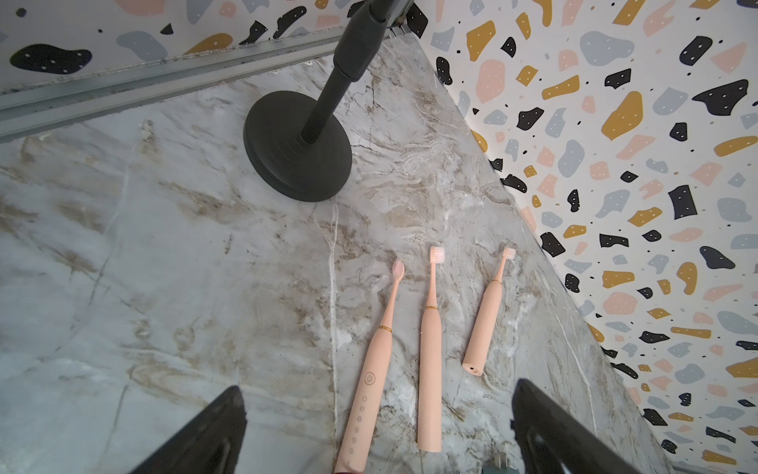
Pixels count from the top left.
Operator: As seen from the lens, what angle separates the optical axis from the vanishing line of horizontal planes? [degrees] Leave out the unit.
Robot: 51
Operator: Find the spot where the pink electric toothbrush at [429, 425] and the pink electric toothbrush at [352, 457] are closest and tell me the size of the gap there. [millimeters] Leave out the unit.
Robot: 38
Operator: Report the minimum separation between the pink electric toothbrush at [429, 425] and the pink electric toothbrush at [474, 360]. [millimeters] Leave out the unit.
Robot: 53
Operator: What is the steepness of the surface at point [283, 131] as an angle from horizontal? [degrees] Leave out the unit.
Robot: 8
